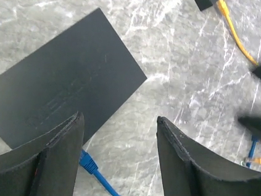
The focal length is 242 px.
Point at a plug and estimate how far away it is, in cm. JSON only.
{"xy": [88, 161], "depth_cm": 25.2}
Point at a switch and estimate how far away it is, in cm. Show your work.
Location: (56, 87)
Edge pixels: (0, 137), (127, 50)
Size in the image = √((127 − 0)² + (137 − 50)²) = 154 px
Actual size ≈ 15.6 cm
Depth = focal length × actual size ÷ size in the image = 242 × 15.6 ÷ 154 = 24.5 cm
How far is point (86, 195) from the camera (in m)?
0.262
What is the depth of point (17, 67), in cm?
21.3
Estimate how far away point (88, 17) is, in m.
0.255
